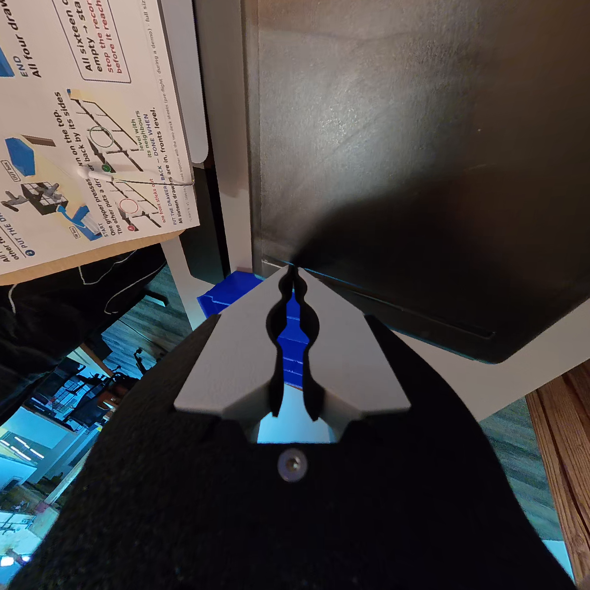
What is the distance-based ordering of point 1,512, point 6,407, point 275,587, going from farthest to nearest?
point 1,512
point 6,407
point 275,587

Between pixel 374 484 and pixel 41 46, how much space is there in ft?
1.027

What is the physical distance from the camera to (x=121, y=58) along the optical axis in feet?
0.638

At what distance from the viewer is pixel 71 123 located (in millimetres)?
205

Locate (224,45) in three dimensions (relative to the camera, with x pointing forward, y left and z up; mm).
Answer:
(271, 77, 273)

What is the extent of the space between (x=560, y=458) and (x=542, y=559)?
0.997 meters

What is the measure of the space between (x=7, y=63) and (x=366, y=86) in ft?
0.836

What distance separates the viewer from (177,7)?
0.262 m

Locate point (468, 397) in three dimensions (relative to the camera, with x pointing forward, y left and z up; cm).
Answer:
(48.5, -34.0, -20.2)

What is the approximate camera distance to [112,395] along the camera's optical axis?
2.993 m

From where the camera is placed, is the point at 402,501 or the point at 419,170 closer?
the point at 402,501

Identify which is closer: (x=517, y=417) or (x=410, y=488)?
(x=410, y=488)

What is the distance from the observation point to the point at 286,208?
12.8cm

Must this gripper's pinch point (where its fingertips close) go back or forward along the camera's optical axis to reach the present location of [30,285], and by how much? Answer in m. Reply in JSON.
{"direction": "forward", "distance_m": 0.861}

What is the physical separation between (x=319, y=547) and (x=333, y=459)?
0.53 inches

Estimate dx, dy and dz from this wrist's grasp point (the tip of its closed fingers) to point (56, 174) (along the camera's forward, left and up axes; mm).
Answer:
(65, 210, 92)

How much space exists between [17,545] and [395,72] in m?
7.919

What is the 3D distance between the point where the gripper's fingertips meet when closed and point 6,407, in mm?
1447

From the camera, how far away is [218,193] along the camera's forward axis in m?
0.416

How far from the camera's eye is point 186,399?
6.7cm

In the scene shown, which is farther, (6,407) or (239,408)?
(6,407)

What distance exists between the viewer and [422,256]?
11.5cm

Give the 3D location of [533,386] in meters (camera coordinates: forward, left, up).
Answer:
(0.406, -0.392, -0.149)

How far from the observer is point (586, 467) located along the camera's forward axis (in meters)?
0.600

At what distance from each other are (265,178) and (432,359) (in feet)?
1.522

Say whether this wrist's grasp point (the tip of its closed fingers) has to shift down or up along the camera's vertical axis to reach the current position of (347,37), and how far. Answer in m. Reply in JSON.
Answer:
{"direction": "up", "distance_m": 0.068}

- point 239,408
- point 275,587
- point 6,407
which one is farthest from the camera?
point 6,407
